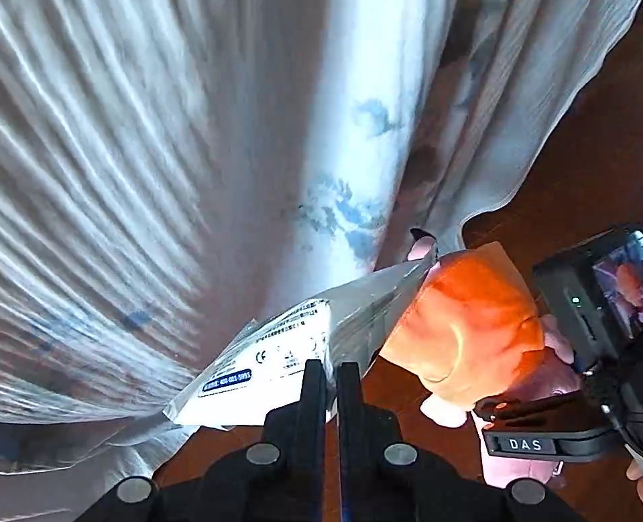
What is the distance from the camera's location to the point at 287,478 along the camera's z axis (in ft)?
0.223

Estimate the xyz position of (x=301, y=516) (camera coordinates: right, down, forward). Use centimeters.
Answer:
(-0.4, 4.3, 6.0)

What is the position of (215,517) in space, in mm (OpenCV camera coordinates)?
(-16, 39, 52)

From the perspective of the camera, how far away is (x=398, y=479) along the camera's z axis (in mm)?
65

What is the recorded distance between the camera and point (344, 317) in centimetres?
12.3

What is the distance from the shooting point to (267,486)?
2.59 inches

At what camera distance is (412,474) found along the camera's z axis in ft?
0.210

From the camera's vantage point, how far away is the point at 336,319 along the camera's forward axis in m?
0.122

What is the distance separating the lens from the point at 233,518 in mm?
52

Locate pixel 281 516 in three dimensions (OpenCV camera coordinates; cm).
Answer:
(-0.7, 4.3, 5.9)

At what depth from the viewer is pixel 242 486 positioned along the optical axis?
6.0 centimetres

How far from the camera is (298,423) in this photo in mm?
84
